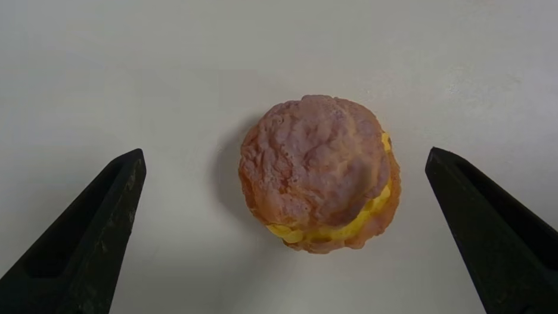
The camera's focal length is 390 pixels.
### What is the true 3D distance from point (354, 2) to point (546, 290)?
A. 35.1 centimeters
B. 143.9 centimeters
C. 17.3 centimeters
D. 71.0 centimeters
C

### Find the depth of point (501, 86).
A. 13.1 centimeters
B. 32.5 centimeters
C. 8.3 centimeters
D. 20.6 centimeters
D

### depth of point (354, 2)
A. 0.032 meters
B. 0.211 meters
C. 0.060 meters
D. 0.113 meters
B

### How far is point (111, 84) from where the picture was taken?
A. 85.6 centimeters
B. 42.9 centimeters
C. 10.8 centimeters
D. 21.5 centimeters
D

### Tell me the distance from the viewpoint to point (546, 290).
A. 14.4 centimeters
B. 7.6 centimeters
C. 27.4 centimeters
B

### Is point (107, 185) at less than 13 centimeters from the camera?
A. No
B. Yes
B

